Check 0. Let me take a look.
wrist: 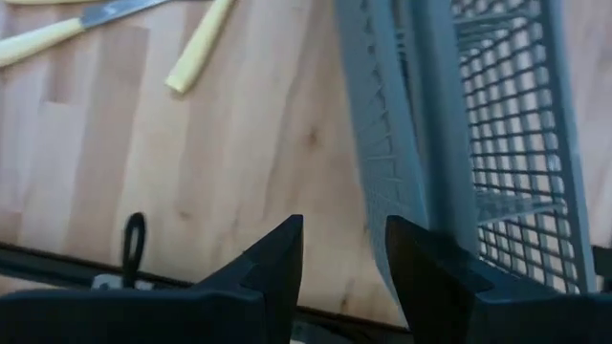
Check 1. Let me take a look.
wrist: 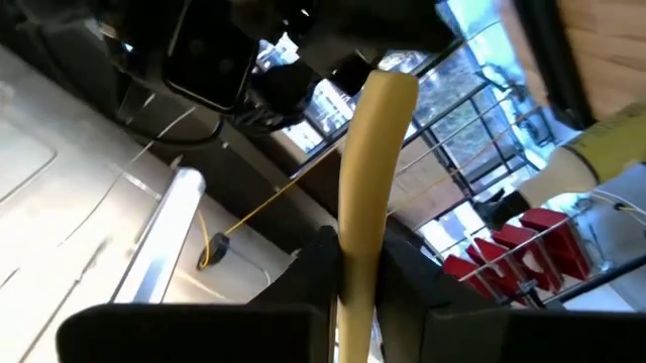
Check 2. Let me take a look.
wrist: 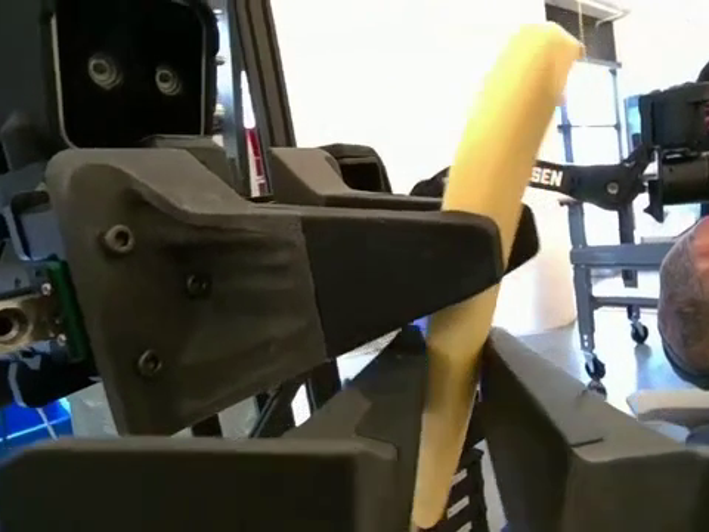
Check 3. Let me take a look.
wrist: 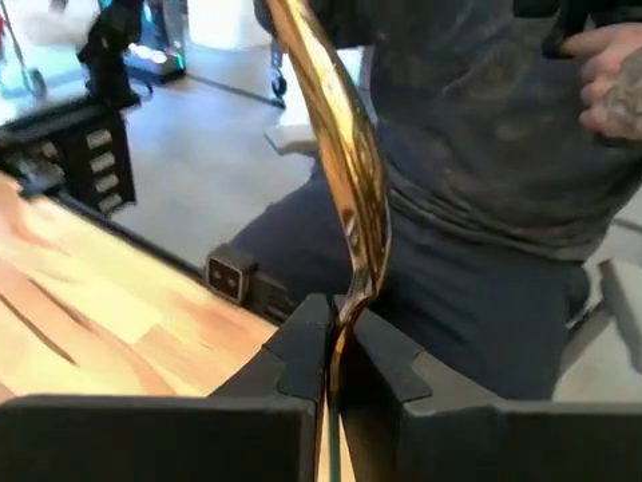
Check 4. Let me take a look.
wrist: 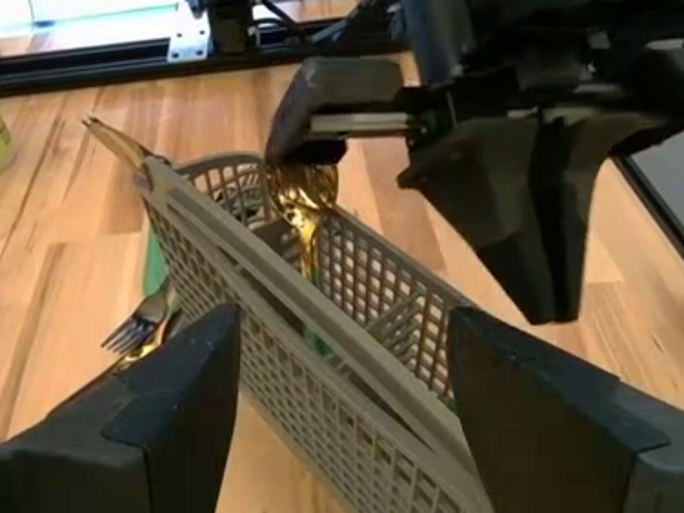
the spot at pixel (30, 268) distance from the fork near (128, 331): 141 mm
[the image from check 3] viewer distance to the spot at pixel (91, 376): 357 mm
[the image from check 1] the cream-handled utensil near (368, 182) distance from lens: 82 mm
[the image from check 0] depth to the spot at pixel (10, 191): 297 mm
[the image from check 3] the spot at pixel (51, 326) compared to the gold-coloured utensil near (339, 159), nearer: the gold-coloured utensil near (339, 159)
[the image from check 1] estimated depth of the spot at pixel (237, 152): 3579 mm
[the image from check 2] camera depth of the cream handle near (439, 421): 96 mm
